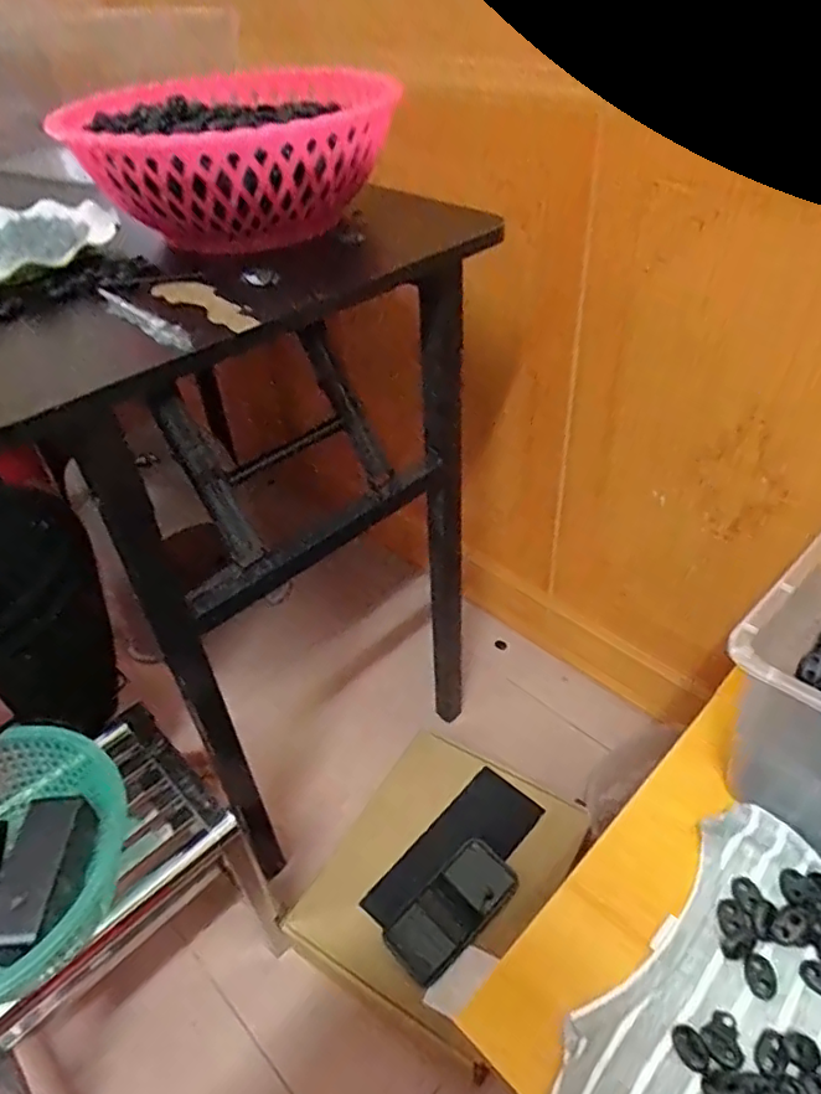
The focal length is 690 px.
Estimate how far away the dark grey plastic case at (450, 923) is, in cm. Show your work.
Edges: (501, 859), (401, 966)
Physical size ~ 17.8 cm
Size in the image = sqrt((501 - 401)**2 + (966 - 859)**2) = 146 px
Distance = focal length * physical size / size in the image = 690 * 17.8 / 146 = 84.1 cm
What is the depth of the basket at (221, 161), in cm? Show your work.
Edges: (45, 132), (401, 84)
Physical size ~ 33.7 cm
Size in the image = sqrt((401 - 45)**2 + (132 - 84)**2) = 359 px
Distance = focal length * physical size / size in the image = 690 * 33.7 / 359 = 64.8 cm
